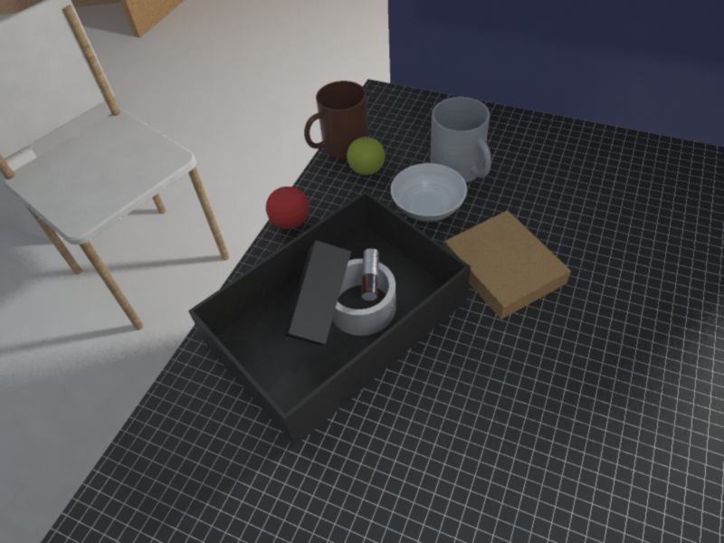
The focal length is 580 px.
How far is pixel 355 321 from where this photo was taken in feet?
2.454

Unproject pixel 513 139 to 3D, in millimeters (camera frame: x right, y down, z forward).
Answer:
(261, -227, 1003)

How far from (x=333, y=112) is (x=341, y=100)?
8.5cm

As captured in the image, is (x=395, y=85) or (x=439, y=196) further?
(x=395, y=85)

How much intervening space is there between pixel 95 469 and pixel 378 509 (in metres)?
0.336

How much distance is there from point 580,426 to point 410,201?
0.419m

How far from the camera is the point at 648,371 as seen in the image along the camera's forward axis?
717mm

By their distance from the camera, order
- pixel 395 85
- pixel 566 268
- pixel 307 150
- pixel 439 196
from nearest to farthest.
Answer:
1. pixel 566 268
2. pixel 439 196
3. pixel 395 85
4. pixel 307 150

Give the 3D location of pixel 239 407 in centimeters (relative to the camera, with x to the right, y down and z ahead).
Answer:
(-15.2, 16.9, 72.2)

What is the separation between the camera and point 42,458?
167.2 centimetres

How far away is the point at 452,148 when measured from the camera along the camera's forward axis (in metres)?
0.892

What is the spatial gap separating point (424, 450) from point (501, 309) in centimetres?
21.2

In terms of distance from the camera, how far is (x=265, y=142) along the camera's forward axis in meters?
2.499

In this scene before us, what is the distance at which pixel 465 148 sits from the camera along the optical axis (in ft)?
2.918

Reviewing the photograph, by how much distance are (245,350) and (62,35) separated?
1.380 m

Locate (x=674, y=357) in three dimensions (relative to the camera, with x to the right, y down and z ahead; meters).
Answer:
(0.390, 0.108, 0.726)

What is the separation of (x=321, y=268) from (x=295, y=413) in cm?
17.0

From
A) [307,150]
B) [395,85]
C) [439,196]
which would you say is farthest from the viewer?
[307,150]

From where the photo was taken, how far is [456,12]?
44.05 inches

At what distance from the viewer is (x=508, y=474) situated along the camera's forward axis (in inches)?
25.58

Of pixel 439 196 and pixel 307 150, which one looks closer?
pixel 439 196

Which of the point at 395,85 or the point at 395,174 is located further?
the point at 395,85

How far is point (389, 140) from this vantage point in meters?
1.023
